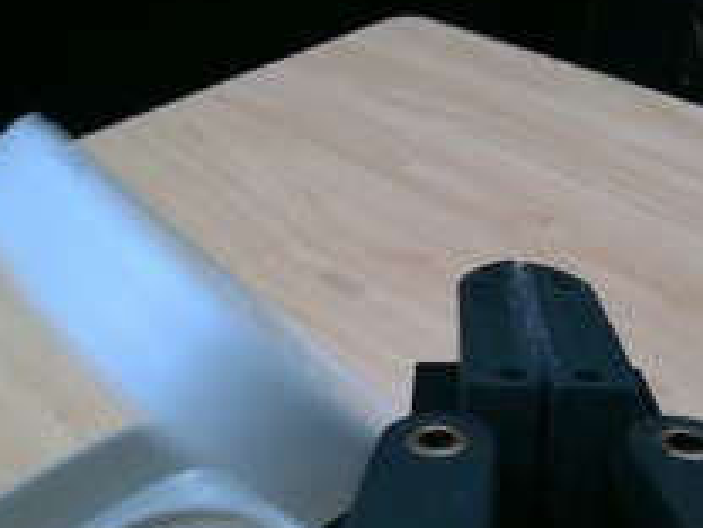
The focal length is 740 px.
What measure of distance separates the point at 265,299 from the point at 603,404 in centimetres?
28.4

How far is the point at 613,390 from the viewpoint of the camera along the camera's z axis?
7.4cm

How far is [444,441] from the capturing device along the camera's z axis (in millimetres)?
74

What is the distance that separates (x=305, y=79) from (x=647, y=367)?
339 mm

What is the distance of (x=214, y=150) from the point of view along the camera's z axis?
468mm

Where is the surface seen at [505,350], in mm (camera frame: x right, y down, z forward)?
(18, 10, 85)

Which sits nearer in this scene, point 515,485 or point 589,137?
point 515,485

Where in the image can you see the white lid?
(147, 309)

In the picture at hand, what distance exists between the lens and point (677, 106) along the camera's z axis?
464 millimetres

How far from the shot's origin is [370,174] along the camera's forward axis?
429mm

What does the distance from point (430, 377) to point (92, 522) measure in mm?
213

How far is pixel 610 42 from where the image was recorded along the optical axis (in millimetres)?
1876

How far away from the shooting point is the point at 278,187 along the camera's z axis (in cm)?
42.6

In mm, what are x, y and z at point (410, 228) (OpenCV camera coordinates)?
(32, -18, 384)

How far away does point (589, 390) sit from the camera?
0.07m

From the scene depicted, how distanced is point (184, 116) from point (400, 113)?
14.2 cm

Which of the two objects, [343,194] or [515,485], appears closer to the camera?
[515,485]

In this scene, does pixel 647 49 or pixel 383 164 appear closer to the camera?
pixel 383 164
